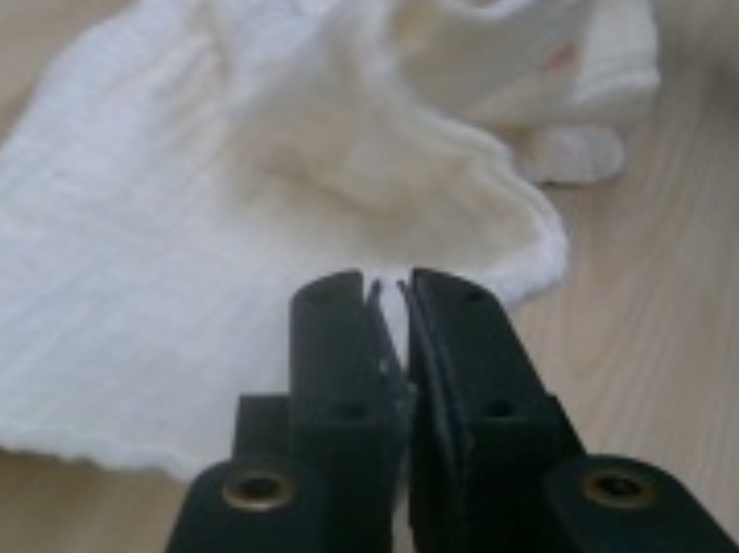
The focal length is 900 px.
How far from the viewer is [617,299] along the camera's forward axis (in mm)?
268

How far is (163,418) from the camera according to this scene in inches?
6.29

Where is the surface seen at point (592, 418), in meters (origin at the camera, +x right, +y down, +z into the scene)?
(0.056, 0.036, 0.231)

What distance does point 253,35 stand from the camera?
22.8 centimetres

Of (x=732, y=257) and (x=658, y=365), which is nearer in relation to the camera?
(x=658, y=365)

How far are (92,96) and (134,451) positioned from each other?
0.09 m

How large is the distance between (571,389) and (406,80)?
91 mm

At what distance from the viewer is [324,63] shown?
0.687 feet

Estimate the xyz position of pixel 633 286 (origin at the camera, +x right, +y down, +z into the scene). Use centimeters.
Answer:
(7.8, 0.3, 27.4)

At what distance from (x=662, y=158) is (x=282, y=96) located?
0.17 metres

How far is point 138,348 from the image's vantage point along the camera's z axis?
16.8 cm

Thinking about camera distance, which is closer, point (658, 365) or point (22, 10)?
point (658, 365)

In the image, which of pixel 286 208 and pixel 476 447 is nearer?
pixel 476 447

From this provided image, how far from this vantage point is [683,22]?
1.385ft

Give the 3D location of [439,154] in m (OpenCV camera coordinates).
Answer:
(0.015, -0.028, 0.205)

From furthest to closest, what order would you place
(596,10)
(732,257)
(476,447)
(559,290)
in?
(732,257)
(559,290)
(596,10)
(476,447)

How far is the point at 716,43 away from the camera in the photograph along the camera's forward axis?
0.42 m

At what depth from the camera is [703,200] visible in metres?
0.32

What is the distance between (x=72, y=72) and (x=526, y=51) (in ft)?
0.37

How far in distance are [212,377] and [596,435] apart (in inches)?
4.20

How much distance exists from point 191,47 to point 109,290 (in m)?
0.08

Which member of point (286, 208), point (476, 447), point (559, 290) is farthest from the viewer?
point (559, 290)

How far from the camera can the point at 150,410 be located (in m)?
0.16
